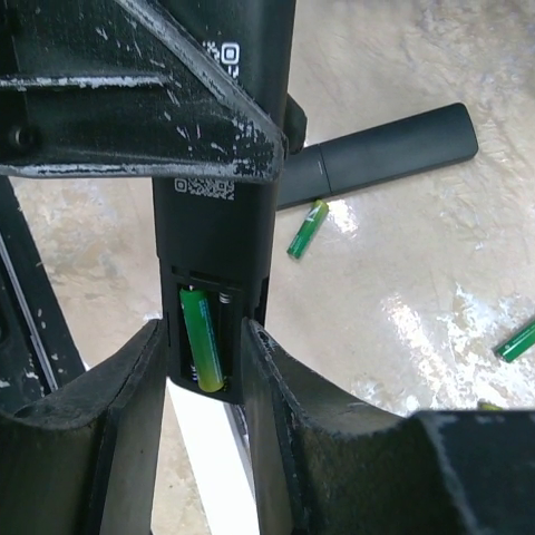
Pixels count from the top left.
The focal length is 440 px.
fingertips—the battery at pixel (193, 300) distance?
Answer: The fingertips are 10mm from the battery at pixel (193, 300).
